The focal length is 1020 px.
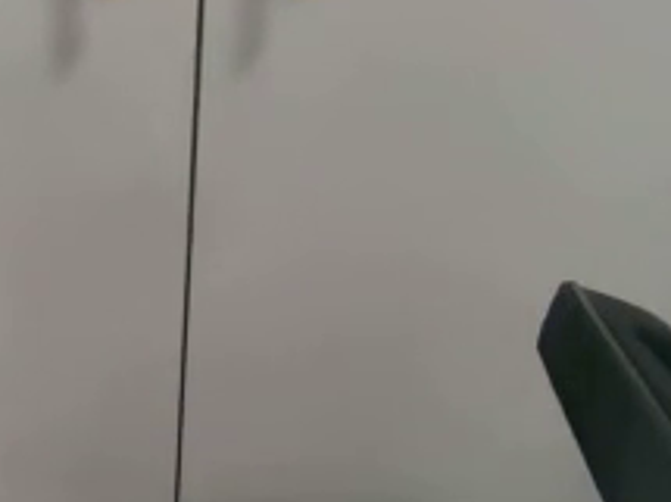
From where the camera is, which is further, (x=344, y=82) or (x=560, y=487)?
(x=560, y=487)

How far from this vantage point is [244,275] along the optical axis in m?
0.535

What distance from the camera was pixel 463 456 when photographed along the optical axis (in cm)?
64.9

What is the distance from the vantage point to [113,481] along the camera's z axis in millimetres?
617

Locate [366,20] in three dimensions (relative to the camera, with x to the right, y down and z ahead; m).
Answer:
(0.010, -0.096, 0.461)

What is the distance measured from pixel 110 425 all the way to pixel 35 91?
0.720 feet

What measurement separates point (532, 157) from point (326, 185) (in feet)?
0.312

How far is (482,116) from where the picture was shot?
502 millimetres

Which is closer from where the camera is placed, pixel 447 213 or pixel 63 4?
pixel 63 4

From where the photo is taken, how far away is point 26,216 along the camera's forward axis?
0.489m

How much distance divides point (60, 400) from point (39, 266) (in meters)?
0.097

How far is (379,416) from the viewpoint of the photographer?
616mm

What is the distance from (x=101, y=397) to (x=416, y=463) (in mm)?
201

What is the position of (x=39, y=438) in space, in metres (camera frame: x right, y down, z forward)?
(-0.174, 0.109, 0.586)

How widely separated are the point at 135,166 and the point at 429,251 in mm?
156

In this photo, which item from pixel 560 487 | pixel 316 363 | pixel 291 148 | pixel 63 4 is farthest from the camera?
pixel 560 487

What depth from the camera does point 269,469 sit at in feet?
2.071

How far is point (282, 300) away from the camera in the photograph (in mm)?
549

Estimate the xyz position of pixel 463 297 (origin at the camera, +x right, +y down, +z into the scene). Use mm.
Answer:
(63, 25, 568)

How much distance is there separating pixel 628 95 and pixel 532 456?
24.3 cm

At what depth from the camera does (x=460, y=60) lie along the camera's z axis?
1.581 feet

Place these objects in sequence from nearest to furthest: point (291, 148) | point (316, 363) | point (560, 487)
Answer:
point (291, 148)
point (316, 363)
point (560, 487)
